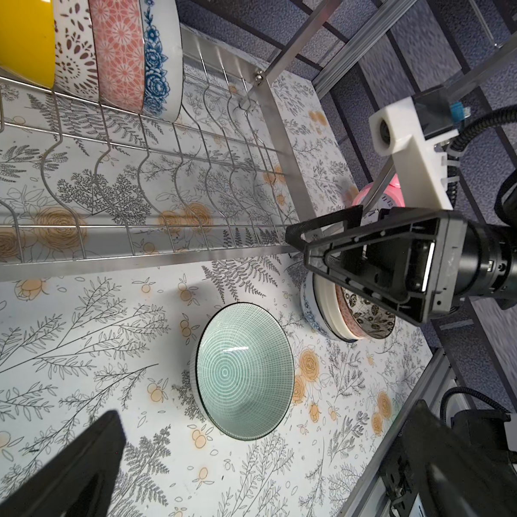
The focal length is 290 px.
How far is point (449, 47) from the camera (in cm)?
63.1
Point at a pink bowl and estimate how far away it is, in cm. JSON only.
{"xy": [116, 54], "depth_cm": 23.7}
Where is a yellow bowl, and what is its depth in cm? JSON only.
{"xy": [10, 40], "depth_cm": 20.5}
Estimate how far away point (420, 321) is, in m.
0.173
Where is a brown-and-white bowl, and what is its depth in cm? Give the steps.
Pixel: (74, 50)
Opposite edges: (55, 51), (95, 50)
Size in the image = √((95 - 55)² + (51 - 50)²) = 40 px
Actual size ≈ 2.9 cm
Depth = focal length · actual size / size in the image = 290 · 2.9 / 40 = 21.0 cm
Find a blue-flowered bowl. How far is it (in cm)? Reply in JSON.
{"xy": [156, 66], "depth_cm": 26.0}
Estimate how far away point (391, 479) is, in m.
0.412
